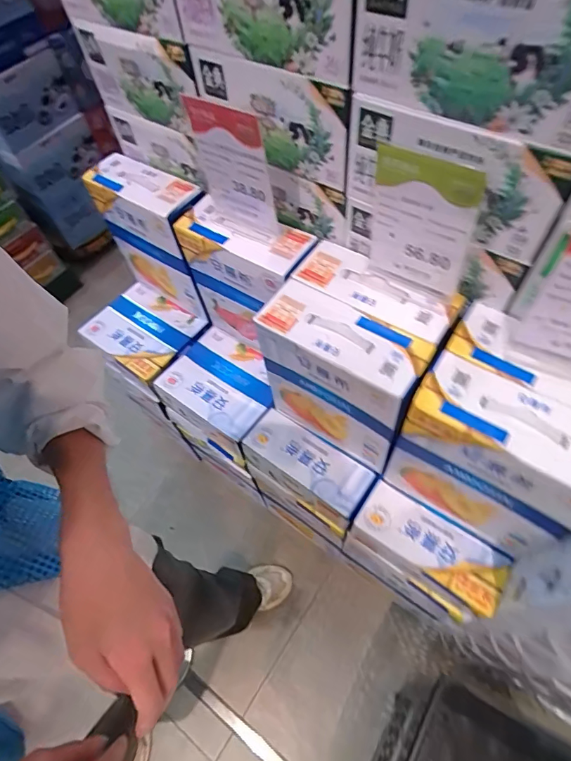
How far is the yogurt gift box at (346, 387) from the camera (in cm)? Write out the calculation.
Endpoints: (255, 318), (402, 411)
Actual size ≈ 32.5 cm
Size in the image = sqrt((402 - 255)^2 + (411 - 318)^2) = 174 px
Focal length ≈ 430 px
Depth = focal length * actual size / size in the image = 430 * 32.5 / 174 = 80.3 cm
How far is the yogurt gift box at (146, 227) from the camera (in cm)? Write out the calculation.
Endpoints: (112, 154), (206, 320)
Actual size ≈ 47.4 cm
Size in the image = sqrt((206 - 112)^2 + (320 - 154)^2) = 191 px
Depth = focal length * actual size / size in the image = 430 * 47.4 / 191 = 106.7 cm
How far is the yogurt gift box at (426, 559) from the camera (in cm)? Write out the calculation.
Endpoints: (355, 516), (498, 604)
Actual size ≈ 34.8 cm
Size in the image = sqrt((498 - 355)^2 + (604 - 516)^2) = 168 px
Depth = focal length * actual size / size in the image = 430 * 34.8 / 168 = 89.1 cm
